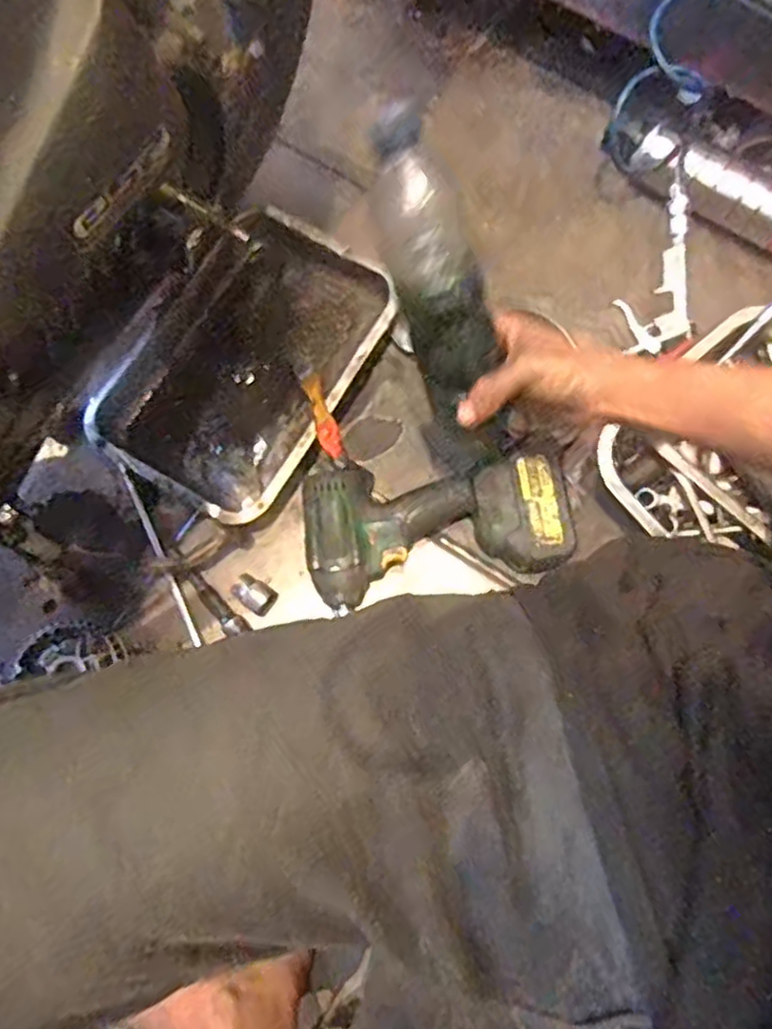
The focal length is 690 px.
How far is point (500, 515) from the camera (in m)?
0.623
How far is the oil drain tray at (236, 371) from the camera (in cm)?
71.1
